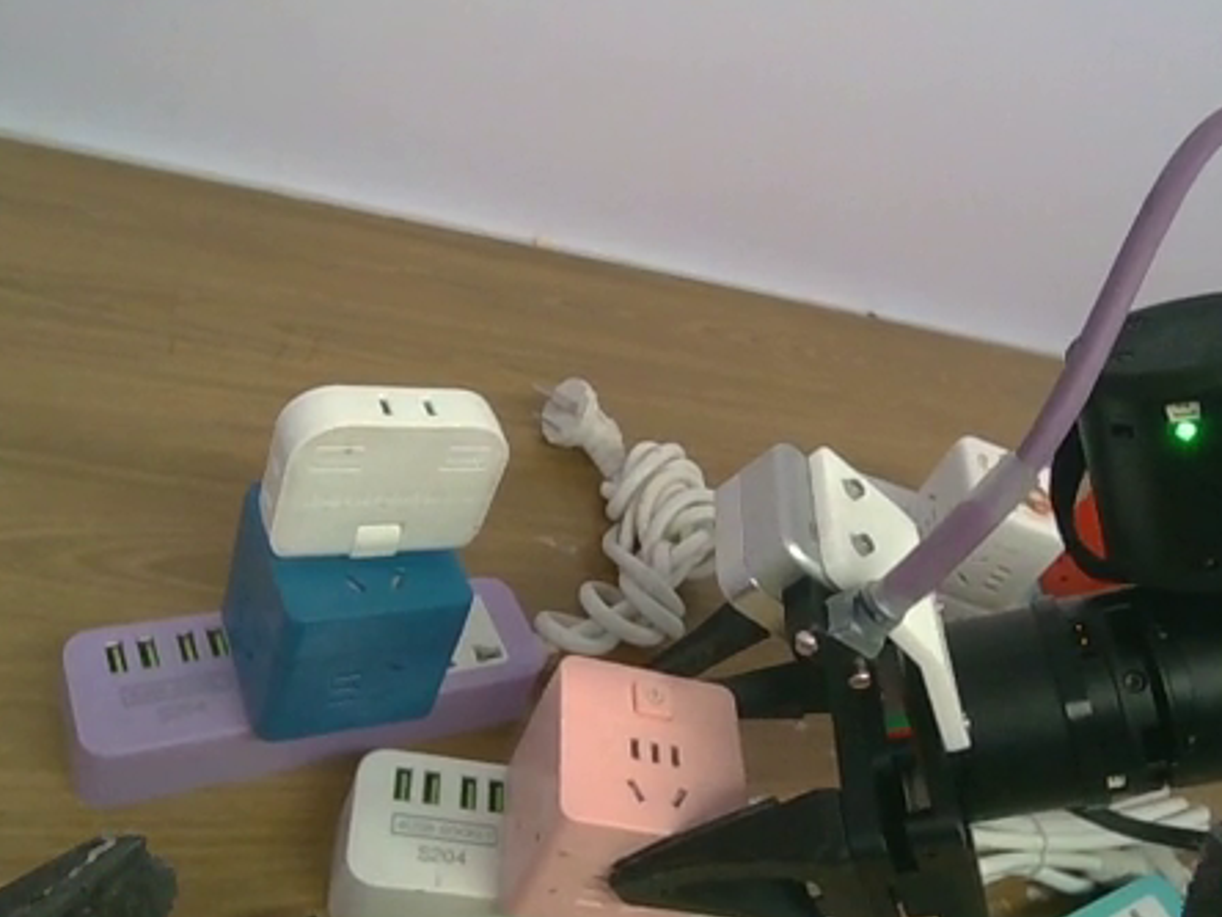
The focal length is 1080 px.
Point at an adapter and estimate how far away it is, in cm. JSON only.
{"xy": [378, 472], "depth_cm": 30.3}
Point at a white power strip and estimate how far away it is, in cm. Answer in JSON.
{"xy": [422, 824], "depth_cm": 34.2}
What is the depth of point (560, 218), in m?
0.70
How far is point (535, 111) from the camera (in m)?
0.65
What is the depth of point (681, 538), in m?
0.49
